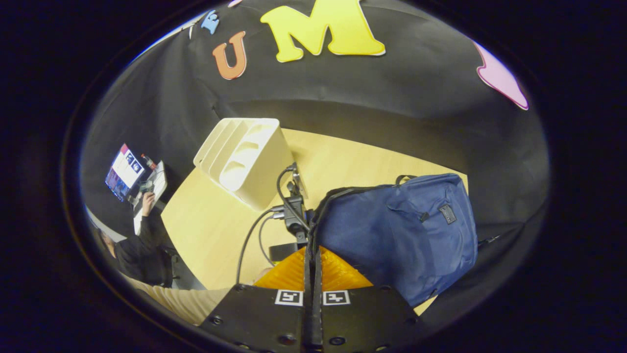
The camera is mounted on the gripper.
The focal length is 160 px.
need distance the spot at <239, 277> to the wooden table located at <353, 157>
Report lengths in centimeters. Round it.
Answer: 57
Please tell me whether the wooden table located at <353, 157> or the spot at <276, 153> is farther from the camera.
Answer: wooden table located at <353, 157>
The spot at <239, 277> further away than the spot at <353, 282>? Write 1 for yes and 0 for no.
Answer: 1
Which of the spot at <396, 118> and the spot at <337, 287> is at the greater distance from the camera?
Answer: spot at <396, 118>
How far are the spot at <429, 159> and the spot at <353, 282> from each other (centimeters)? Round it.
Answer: 51
